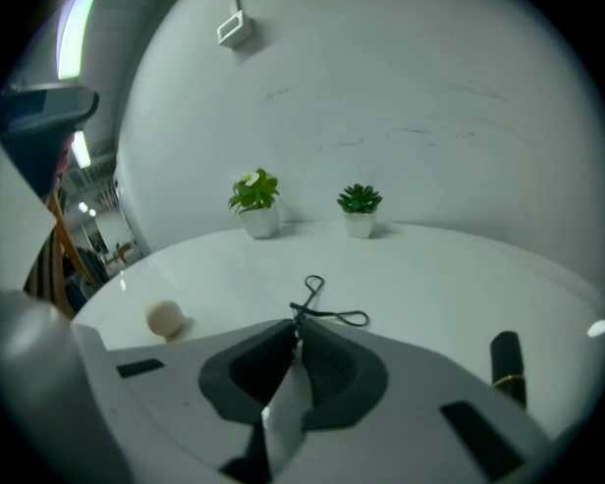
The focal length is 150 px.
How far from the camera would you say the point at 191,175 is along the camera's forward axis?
50.3cm

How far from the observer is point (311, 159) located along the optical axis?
0.301 meters

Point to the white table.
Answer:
(457, 277)

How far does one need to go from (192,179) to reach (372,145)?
0.660 meters

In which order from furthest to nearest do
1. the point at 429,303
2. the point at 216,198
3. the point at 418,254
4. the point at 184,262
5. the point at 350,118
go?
the point at 216,198
the point at 184,262
the point at 350,118
the point at 418,254
the point at 429,303

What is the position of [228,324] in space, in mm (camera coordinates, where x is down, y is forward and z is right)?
(91, 140, -82)

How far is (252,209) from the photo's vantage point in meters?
0.285

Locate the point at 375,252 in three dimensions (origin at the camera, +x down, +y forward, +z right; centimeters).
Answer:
(1.6, 21.4, 11.2)

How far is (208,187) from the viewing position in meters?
0.486

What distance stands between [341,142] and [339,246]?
20.6cm

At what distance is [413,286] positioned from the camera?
14.3 centimetres

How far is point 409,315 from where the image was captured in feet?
0.377

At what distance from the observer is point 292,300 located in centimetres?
16.0

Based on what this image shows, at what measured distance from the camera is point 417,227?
25.9cm

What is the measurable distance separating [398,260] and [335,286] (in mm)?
101

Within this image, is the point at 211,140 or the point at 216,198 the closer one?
the point at 211,140

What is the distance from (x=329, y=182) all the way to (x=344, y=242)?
0.141 m

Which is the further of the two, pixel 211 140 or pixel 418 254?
pixel 211 140
